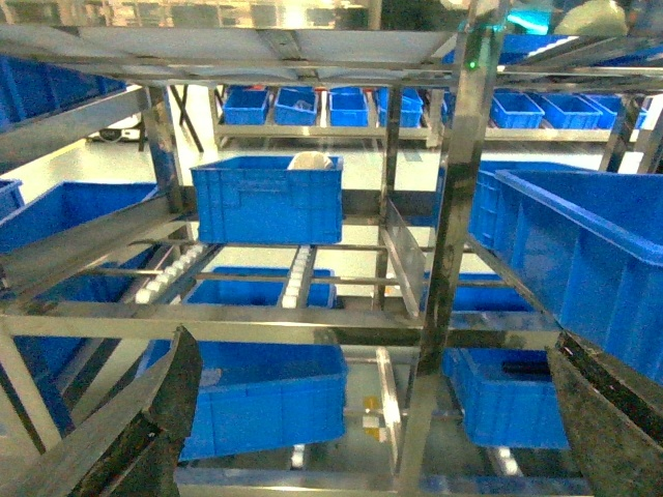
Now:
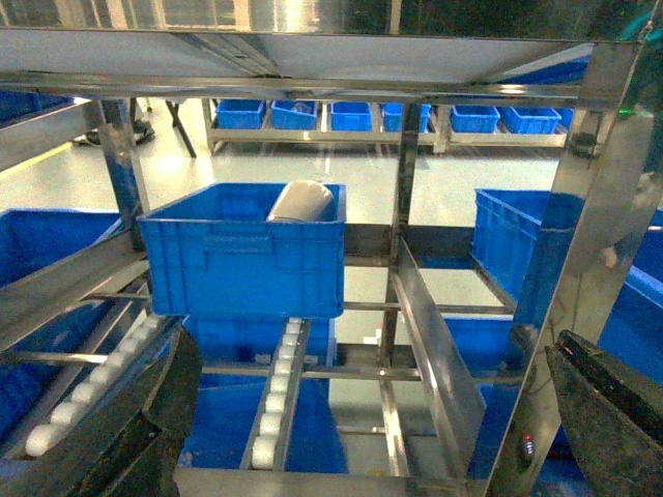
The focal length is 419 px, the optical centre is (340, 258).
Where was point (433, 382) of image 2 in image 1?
[408, 281]
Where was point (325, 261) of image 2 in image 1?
[328, 200]
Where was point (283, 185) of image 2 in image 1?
[292, 157]
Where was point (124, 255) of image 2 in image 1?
[163, 213]
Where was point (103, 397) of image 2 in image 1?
[173, 285]
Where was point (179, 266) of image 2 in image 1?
[219, 205]
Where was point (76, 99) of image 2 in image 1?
[129, 86]
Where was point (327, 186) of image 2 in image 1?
[328, 158]
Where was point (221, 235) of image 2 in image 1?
[251, 179]
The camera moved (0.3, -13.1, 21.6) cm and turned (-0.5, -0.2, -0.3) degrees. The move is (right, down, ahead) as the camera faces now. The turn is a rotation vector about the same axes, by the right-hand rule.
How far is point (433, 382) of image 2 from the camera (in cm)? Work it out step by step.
Match in image 1: (408, 281)
Lens distortion: small
With the camera's turn undone = (408, 281) rotated by (0.5, 0.2, 0.3) degrees = (409, 278)
Parallax in y = 278 - 382 = -104 px
Pixels from centre = 278 - 258 = 20 px
Depth = (focal length · move down - pixels from centre · move ahead) / parallax = (419 · (-13.1) - 20 · 21.6) / (-104) = (-5488.9 - 432) / (-104) = -5920.9 / (-104) = 56.9 cm
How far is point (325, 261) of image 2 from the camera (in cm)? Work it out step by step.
Match in image 1: (328, 200)
Lens distortion: small
With the camera's turn undone = (328, 200) rotated by (0.5, 0.2, 0.3) degrees = (330, 196)
Parallax in y = 196 - 261 = -65 px
Pixels from centre = 196 - 258 = -62 px
Depth = (focal length · move down - pixels from centre · move ahead) / parallax = (419 · (-13.1) - (-62) · 21.6) / (-65) = (-5488.9 - (-1339.2)) / (-65) = -4149.7 / (-65) = 63.8 cm
